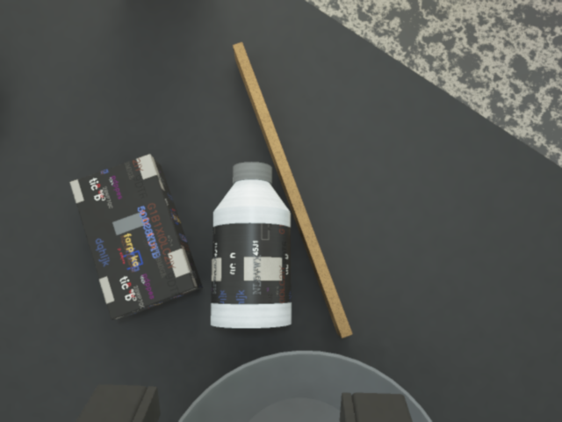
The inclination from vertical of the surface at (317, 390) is 51 deg.
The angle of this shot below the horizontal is 80 deg.
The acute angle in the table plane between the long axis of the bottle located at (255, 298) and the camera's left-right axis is 90 deg.
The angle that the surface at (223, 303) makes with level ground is 38 deg.
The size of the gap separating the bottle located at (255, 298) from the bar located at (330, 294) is 0.5 centimeters.
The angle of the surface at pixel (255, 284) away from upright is 82 deg.
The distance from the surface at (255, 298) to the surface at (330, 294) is 6.5 centimeters.
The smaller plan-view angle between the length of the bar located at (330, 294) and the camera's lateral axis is 70 deg.
